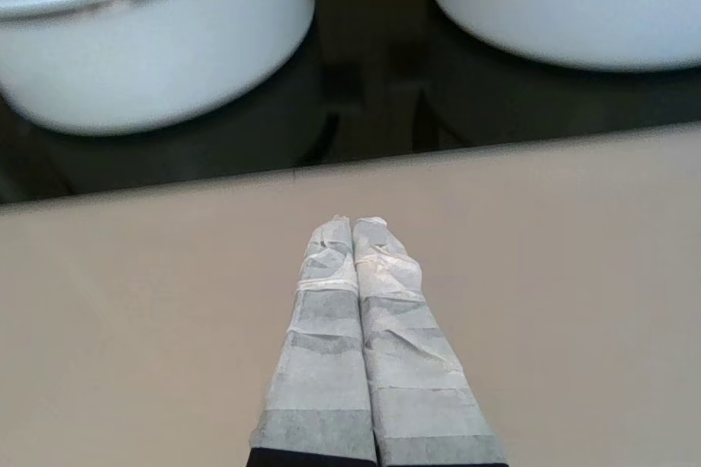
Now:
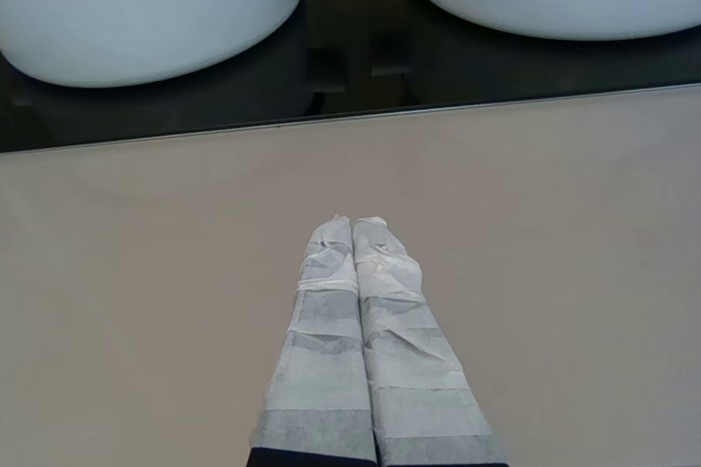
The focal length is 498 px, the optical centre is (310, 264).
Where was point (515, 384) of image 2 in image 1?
out of view
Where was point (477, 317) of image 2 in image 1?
[506, 403]
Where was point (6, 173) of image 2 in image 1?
[20, 229]
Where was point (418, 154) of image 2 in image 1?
[442, 206]
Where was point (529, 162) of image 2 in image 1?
[559, 217]
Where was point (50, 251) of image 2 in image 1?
[71, 321]
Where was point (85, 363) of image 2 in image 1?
[114, 452]
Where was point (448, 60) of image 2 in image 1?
[471, 90]
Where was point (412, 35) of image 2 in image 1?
[432, 58]
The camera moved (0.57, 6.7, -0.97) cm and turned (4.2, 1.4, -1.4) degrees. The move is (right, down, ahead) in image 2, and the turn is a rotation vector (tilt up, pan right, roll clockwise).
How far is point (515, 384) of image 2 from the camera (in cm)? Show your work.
In image 1: out of view, so can't triangulate
Depth by eye ≈ 24.6 cm
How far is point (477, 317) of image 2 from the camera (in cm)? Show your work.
In image 1: (506, 403)
Lens distortion: small
With the camera's turn undone = (506, 403) rotated by (-4.2, -1.4, 1.4) degrees = (493, 446)
Shift in y = 446 - 317 = 129 px
Pixels from centre = 446 - 264 = 182 px
Depth = (focal length · move down - pixels from centre · move ahead) / shift = (498 · 6.7 - 182 · (-0.97)) / 129 = (3336.6 - (-176.54)) / 129 = 3513.14 / 129 = 27.2 cm
